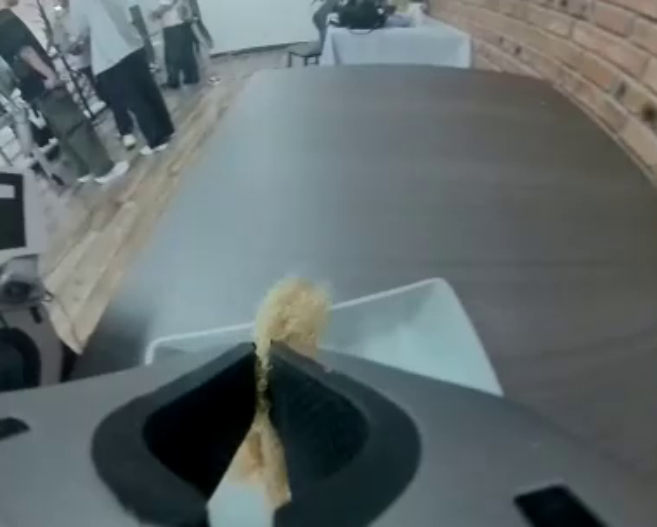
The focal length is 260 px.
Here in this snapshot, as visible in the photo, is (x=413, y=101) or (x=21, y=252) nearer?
(x=21, y=252)

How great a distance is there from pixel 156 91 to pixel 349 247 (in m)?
2.00

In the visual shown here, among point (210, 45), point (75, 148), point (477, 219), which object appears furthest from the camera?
point (210, 45)

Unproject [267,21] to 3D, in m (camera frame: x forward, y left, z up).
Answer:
(2.532, 0.634, 3.206)

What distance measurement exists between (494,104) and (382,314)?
0.47 metres

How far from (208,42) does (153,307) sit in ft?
14.11

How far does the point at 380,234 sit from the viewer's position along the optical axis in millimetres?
252

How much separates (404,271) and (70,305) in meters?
1.48

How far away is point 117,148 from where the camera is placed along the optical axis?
63.98 inches

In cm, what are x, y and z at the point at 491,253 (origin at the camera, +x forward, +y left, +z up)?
(24.1, -15.4, 0.5)

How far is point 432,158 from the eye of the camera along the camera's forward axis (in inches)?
12.50

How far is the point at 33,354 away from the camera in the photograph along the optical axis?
4.37 inches

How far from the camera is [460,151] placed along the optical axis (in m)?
0.33

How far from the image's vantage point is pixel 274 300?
0.420 ft

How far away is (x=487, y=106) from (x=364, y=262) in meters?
0.41

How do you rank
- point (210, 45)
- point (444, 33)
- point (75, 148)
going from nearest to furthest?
point (444, 33), point (75, 148), point (210, 45)

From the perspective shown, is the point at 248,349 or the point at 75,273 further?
the point at 75,273

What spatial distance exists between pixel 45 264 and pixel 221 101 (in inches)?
80.84

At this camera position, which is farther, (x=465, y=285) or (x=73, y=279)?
(x=73, y=279)

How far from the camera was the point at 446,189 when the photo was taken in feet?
0.94

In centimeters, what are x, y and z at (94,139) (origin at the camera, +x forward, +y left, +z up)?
(122.4, 161.7, 83.3)

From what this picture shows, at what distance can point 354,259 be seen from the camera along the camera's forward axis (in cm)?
23.7

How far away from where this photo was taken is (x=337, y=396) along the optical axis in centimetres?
7.6
